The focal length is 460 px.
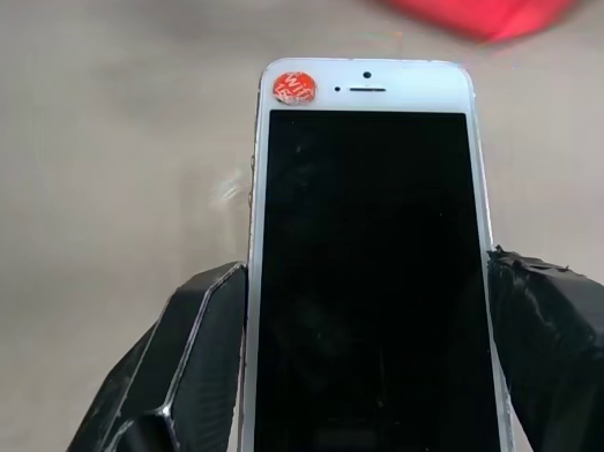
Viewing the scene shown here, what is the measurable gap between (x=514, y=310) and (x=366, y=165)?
48mm

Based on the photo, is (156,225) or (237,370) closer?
(237,370)

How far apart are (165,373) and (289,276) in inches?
1.61

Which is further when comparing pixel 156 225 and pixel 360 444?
pixel 156 225

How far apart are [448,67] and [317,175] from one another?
0.167 feet

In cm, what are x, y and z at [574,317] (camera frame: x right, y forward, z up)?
(4.0, 6.5, -1.4)

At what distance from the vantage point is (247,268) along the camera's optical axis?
102mm

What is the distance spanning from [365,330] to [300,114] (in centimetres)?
5.7

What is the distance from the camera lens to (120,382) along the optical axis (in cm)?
6.3

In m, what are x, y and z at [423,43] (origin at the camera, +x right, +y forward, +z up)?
(0.064, 0.239, 0.097)

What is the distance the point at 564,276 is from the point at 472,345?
25 mm

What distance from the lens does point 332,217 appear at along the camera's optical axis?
0.344 ft

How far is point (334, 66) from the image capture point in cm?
12.4

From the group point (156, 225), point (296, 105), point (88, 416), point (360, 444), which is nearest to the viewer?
point (88, 416)

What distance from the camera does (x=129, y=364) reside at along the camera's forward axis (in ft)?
0.214

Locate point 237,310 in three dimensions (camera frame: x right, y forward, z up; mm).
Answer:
(-13, 93, -17)

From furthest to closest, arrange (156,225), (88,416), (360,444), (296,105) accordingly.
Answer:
1. (156,225)
2. (296,105)
3. (360,444)
4. (88,416)

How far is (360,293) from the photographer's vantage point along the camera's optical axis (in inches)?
3.83

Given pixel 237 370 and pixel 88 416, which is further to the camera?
pixel 237 370

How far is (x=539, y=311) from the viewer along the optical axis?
7.4 centimetres

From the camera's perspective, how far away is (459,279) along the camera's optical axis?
0.320ft

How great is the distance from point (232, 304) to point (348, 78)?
2.70 inches

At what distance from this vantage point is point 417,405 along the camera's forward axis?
0.291ft
